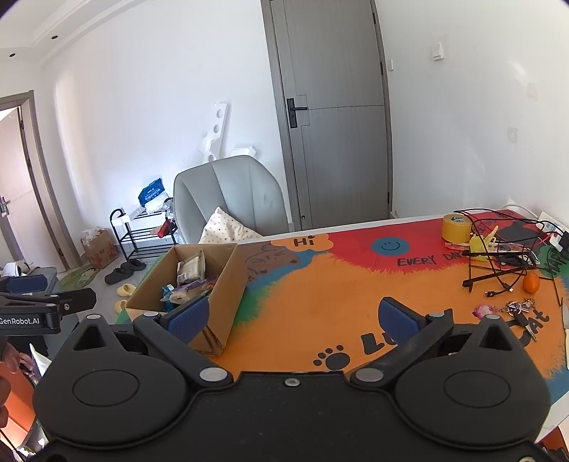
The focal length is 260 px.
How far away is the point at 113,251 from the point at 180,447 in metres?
2.92

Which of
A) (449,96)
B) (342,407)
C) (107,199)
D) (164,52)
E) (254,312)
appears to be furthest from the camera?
(107,199)

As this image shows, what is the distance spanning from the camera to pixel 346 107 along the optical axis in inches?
72.92

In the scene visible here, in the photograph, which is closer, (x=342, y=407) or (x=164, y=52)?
(x=342, y=407)

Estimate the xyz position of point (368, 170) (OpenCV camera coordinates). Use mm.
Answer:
(623, -525, 2088)

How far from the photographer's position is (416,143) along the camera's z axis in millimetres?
1526

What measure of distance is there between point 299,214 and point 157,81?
5.488ft

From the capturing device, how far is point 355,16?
1.50 metres

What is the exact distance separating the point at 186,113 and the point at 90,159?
1.14 m

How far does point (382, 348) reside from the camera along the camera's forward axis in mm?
366

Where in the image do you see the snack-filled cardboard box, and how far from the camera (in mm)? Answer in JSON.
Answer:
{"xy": [228, 284], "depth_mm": 438}

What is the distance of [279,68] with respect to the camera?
1708 millimetres

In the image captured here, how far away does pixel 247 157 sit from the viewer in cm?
115.2

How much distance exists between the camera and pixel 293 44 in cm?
161.9

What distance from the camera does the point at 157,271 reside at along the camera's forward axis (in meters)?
0.47

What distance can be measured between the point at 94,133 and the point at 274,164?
176.8 cm

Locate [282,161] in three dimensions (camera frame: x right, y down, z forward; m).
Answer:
(-0.076, -0.578, 2.043)

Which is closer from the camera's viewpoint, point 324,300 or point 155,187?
point 324,300
